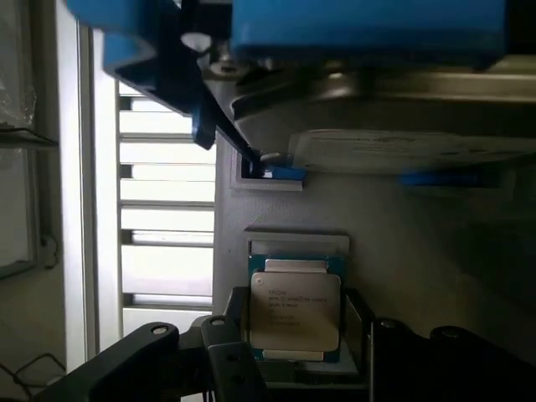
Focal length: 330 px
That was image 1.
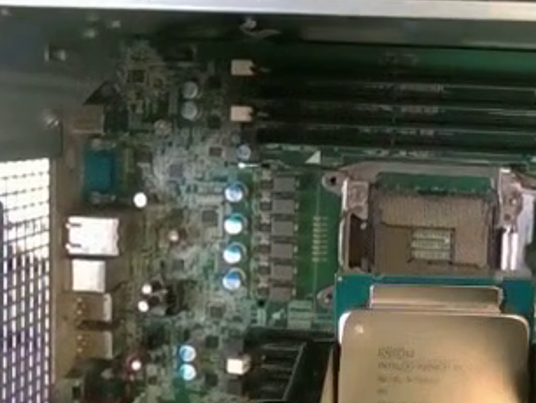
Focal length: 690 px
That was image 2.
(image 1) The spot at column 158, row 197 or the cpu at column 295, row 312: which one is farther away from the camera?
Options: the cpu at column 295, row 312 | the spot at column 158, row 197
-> the spot at column 158, row 197
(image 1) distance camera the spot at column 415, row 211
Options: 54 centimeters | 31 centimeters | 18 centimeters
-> 18 centimeters
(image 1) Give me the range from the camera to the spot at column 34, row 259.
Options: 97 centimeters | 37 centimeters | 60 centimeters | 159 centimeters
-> 97 centimeters
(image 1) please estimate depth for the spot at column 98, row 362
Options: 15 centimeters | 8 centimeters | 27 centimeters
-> 8 centimeters
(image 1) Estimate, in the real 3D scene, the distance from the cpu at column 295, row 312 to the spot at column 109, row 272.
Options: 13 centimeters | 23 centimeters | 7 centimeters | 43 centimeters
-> 13 centimeters
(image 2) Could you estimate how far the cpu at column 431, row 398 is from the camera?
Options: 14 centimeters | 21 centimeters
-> 14 centimeters
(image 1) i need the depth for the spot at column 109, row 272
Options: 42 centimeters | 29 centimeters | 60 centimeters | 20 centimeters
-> 20 centimeters
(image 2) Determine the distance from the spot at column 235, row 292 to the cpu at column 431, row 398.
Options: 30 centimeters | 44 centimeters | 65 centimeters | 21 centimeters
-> 21 centimeters
